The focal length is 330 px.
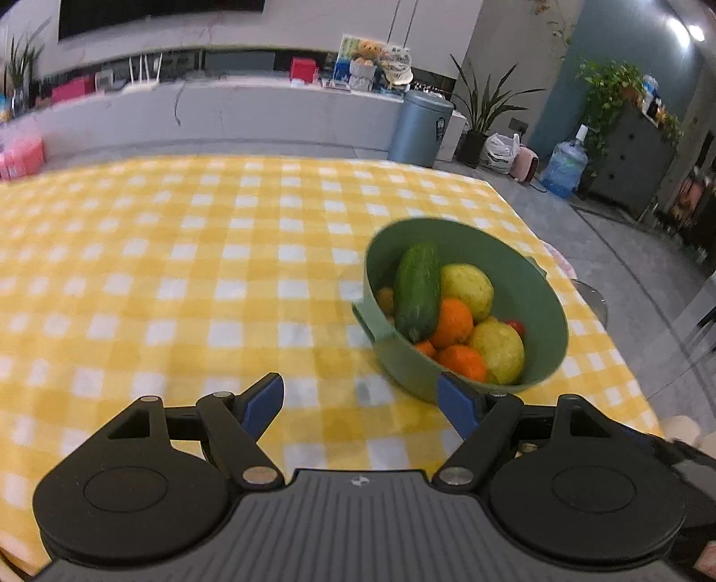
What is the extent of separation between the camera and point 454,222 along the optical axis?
1.051 feet

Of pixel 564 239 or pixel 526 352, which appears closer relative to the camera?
pixel 526 352

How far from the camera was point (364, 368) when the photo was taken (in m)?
0.273

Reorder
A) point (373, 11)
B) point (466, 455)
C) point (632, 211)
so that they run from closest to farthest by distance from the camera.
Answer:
point (466, 455) → point (373, 11) → point (632, 211)

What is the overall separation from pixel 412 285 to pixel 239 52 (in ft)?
6.066

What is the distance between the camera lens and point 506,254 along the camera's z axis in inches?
12.92

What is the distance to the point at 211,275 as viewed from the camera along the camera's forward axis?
1.007ft

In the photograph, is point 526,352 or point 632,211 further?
point 632,211

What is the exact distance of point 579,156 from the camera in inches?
71.59

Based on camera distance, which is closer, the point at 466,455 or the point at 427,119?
the point at 466,455

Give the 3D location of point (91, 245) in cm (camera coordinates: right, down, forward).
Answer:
(-31.4, -6.4, 29.6)

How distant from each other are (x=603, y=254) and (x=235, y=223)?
2060mm

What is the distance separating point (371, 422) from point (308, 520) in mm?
197

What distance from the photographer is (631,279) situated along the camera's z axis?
5.037ft

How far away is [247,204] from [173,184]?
130 millimetres

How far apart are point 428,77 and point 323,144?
797 mm

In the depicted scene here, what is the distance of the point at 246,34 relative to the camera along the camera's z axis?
1.261 meters

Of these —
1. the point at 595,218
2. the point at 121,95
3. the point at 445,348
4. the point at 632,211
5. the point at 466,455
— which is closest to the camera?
the point at 466,455

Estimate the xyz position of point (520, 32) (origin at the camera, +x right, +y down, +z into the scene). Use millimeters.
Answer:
(1021, -1701, 1436)

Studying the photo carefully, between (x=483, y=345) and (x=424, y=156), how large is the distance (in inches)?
59.54

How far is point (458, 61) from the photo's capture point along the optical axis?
1587 millimetres

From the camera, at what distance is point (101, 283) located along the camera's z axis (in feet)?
0.870

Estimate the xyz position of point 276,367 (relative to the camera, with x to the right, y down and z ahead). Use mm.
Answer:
(-66, 53, 256)
